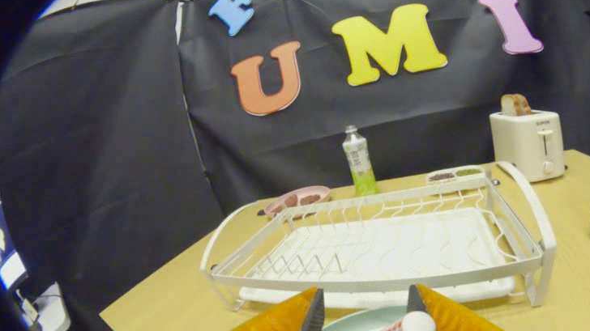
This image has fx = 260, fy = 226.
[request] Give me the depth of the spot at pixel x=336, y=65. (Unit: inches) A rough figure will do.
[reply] 33 in.
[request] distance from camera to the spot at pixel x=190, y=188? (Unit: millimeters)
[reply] 1079 mm.
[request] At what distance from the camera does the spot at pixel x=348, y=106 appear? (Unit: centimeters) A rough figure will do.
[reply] 86 cm.
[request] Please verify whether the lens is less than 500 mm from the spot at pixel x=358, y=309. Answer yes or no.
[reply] Yes.
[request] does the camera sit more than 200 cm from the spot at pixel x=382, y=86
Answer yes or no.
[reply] No.
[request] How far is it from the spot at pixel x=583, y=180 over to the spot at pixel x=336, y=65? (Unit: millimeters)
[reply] 841 mm.
